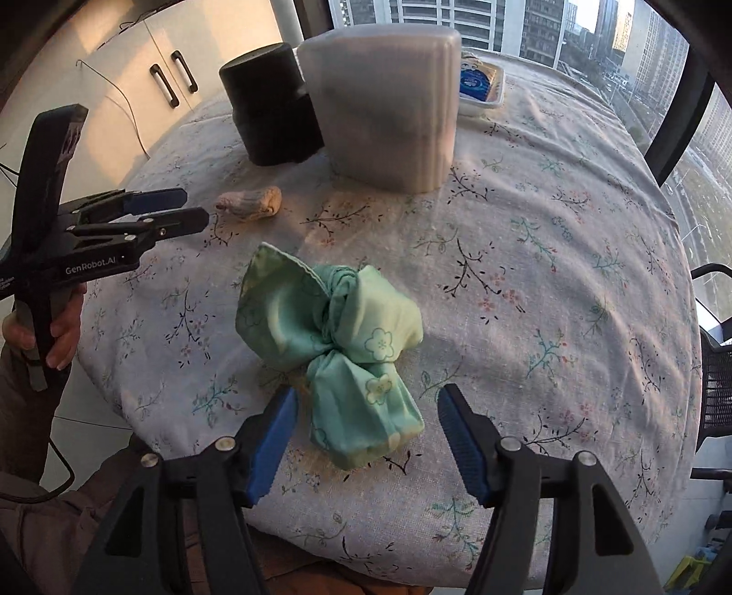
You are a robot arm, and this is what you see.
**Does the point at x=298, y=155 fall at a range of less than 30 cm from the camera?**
yes

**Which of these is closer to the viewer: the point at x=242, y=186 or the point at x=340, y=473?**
the point at x=340, y=473

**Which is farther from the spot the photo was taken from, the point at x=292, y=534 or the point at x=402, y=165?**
the point at x=402, y=165

